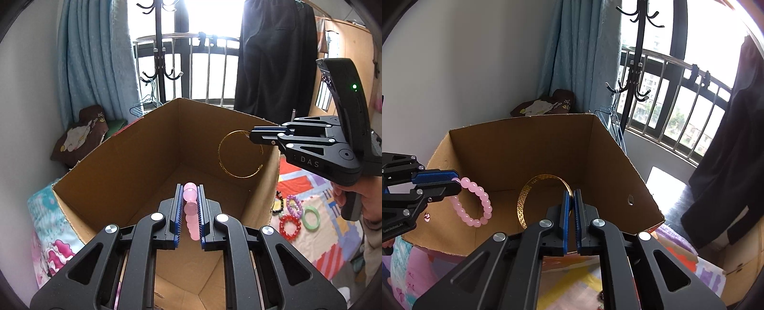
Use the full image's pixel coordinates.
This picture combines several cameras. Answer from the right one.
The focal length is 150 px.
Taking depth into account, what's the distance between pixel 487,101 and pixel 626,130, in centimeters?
The distance is about 98.2 centimetres.
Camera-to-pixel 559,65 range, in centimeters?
The camera is 91.1 centimetres from pixel 559,65.
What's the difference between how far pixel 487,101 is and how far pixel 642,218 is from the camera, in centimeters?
Pixel 487,101 is 66.8 centimetres farther back.
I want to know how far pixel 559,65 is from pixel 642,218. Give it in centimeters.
Around 108.4 centimetres.
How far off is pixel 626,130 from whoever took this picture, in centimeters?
About 98.0 centimetres from the camera.
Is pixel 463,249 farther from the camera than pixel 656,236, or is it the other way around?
Pixel 656,236 lies farther out.
